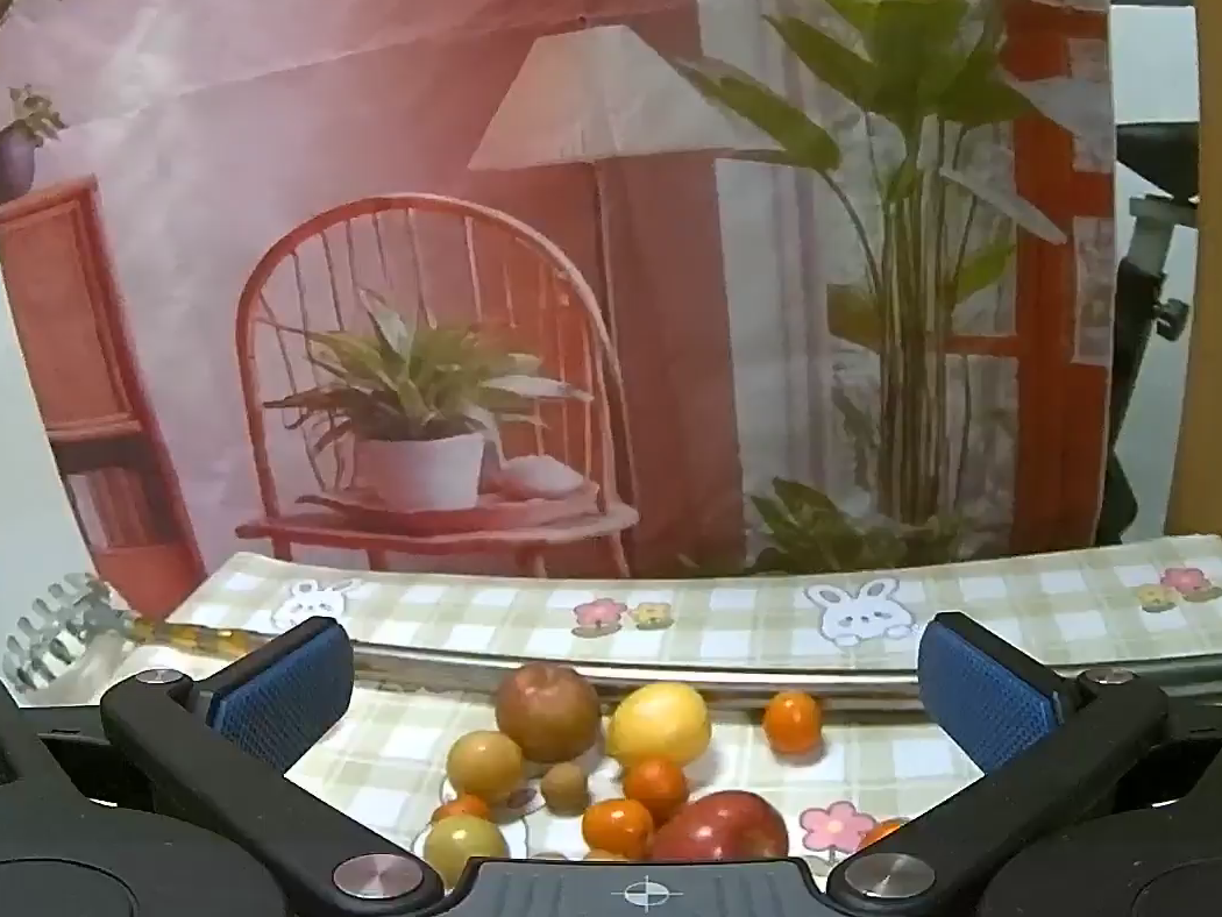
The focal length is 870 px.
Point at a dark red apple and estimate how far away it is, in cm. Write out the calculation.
Pixel: (546, 711)
Edge pixels: (514, 671), (585, 753)
Size in the image = √((585 − 514)² + (753 − 671)²) = 108 px
True size ≈ 6.8 cm
Distance from the camera = focal length × true size ÷ size in the image = 870 × 6.8 ÷ 108 = 54.8 cm
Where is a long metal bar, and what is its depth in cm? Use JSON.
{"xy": [794, 682], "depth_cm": 53.1}
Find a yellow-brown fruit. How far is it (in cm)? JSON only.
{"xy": [485, 763], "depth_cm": 48.1}
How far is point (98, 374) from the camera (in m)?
0.892
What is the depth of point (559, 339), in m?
0.846
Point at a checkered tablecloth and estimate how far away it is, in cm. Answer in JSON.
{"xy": [1027, 618], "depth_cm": 59.3}
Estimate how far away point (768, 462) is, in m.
0.878
